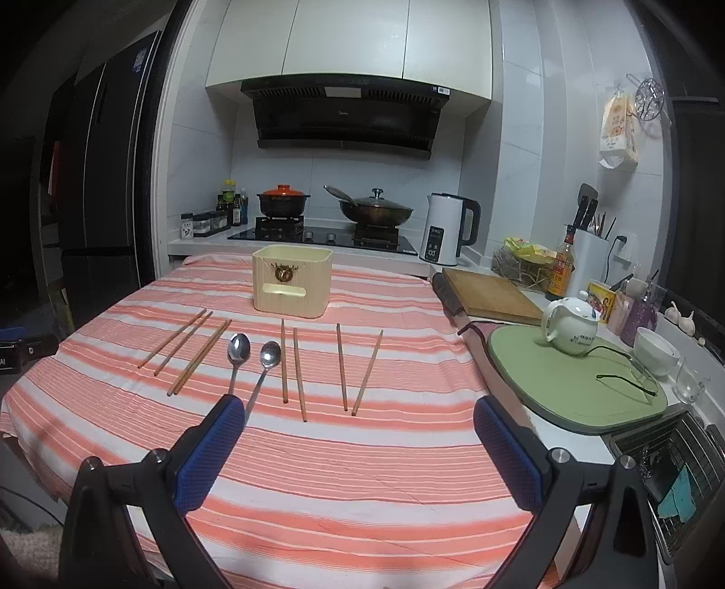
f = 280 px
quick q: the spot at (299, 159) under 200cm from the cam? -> Yes.
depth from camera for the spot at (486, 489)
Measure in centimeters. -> 23.5
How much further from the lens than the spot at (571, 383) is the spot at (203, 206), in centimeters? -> 80.8
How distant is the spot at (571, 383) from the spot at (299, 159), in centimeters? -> 147.3
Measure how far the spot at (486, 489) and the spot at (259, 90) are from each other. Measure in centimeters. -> 142.2
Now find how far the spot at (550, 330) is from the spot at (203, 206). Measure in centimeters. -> 139.8
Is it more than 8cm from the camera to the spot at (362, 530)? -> Yes.
